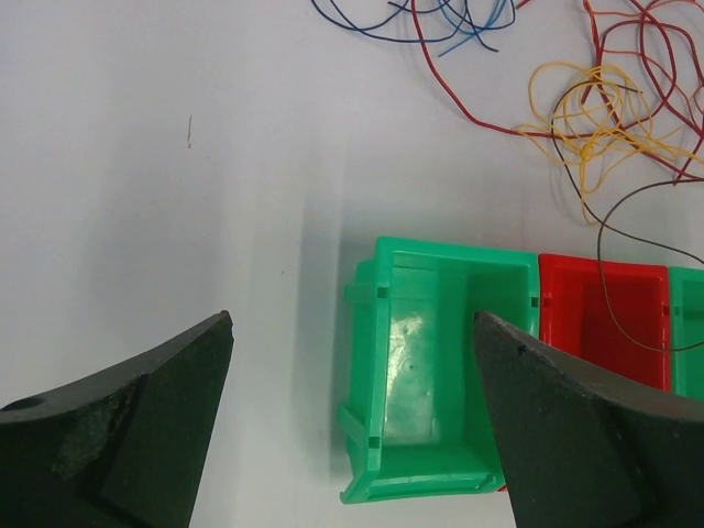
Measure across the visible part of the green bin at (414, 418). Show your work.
True size ≈ 17.5 cm
Edges: (432, 494), (445, 244)
Size in pixels = √((445 − 432)² + (494 − 244)²) = 250 px
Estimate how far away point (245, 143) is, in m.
0.324
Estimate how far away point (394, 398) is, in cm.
33.9
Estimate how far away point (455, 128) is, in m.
0.378
